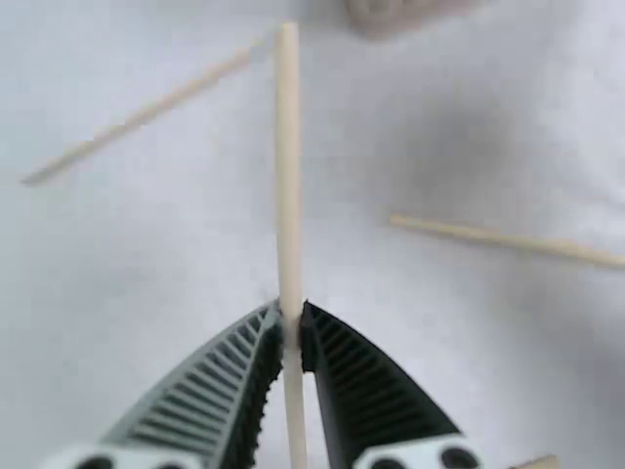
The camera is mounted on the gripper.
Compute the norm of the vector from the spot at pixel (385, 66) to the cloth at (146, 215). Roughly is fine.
17 cm

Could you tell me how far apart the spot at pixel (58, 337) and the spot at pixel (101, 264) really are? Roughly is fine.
6 cm

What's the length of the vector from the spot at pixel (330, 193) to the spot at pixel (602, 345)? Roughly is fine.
17 cm

